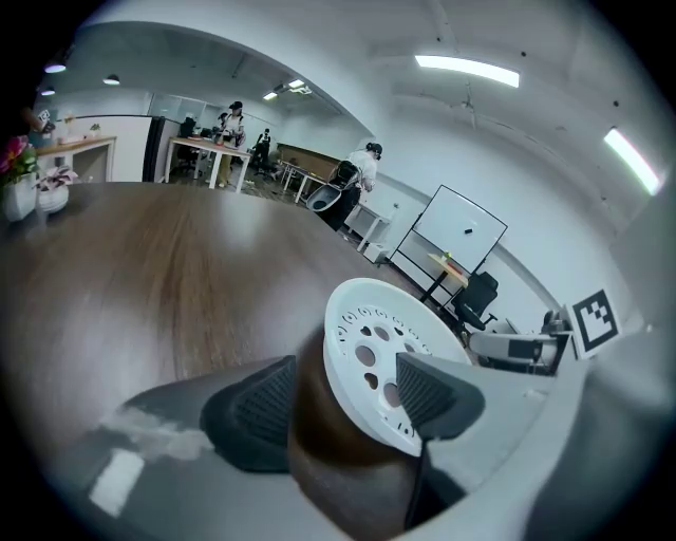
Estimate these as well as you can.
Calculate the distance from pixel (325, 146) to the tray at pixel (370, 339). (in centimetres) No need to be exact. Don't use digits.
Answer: Five hundred four centimetres.
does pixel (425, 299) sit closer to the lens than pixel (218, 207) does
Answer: Nope.
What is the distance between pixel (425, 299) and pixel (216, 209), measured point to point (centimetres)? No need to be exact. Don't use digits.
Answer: Two hundred thirty-six centimetres.
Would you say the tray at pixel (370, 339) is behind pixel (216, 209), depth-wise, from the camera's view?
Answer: Nope.
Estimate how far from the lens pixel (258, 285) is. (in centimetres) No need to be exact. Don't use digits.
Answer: Seventeen centimetres.
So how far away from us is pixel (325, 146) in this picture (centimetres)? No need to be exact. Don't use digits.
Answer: Three hundred sixty-four centimetres.
